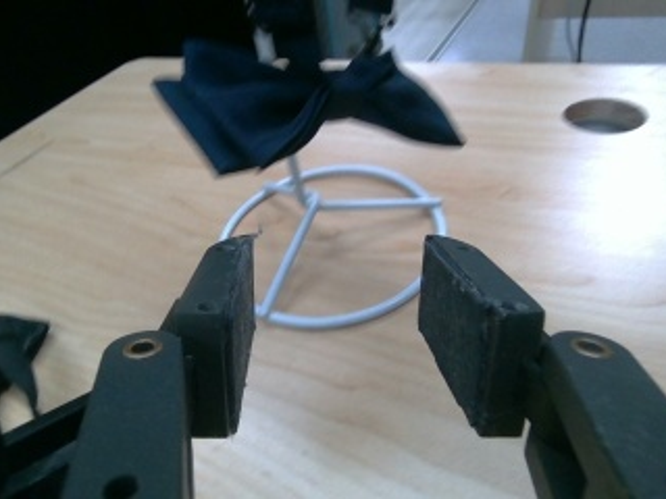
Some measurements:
Of the spot at (69, 50) and the spot at (406, 296), the camera is farther from the spot at (69, 50).
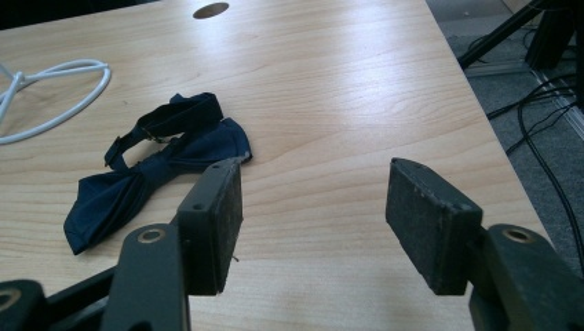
Of the spot at (514, 164) and the spot at (75, 231), the camera is farther from the spot at (514, 164).
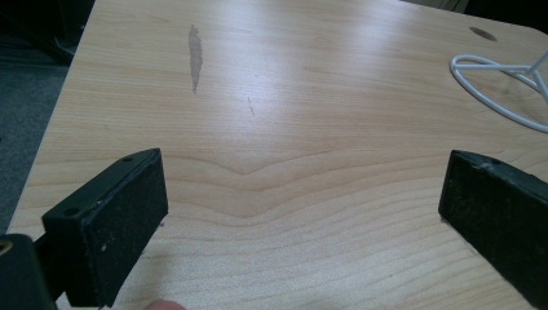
Of the spot at (312, 124) and the spot at (207, 284), the camera is farther from the spot at (312, 124).
